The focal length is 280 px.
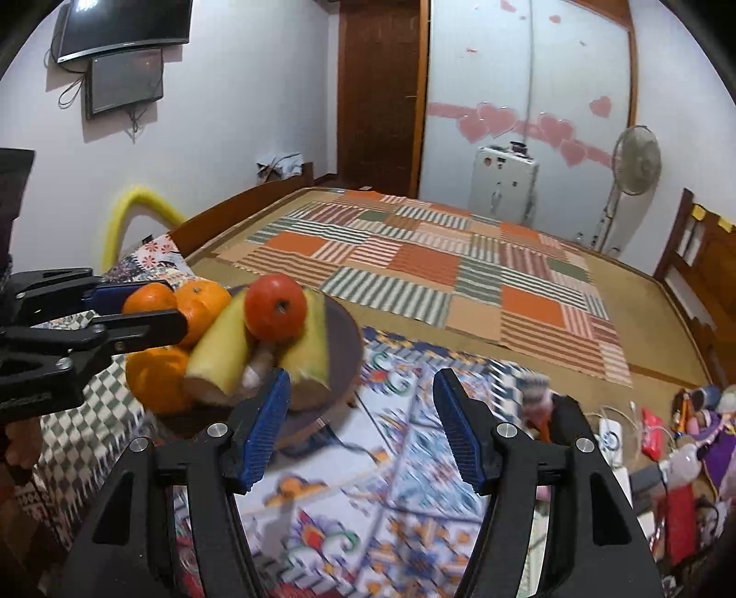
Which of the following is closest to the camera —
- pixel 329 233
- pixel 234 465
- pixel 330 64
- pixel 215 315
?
pixel 234 465

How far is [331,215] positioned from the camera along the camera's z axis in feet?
3.301

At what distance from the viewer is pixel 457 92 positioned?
55.39 inches

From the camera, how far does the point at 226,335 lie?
0.598 ft

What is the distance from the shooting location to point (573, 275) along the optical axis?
0.758m

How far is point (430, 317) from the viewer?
58.0 centimetres

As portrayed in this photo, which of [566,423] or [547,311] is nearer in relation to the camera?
[566,423]

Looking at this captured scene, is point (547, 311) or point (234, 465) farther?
point (547, 311)

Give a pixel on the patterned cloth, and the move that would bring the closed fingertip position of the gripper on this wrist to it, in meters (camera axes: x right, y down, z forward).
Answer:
(391, 483), offset (0.020, 0.081, 0.031)

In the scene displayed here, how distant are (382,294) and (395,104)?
7.449ft

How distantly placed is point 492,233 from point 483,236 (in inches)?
2.41

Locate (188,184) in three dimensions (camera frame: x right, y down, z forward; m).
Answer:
(-0.930, -0.660, 1.248)

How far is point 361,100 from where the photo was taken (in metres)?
2.131

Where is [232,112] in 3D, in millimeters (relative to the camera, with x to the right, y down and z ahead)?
(-779, -1190, 1329)

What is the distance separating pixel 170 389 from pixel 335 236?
0.769 metres

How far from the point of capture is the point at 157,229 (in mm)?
1146

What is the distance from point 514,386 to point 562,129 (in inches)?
77.34

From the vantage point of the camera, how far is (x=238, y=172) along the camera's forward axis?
5.203 feet
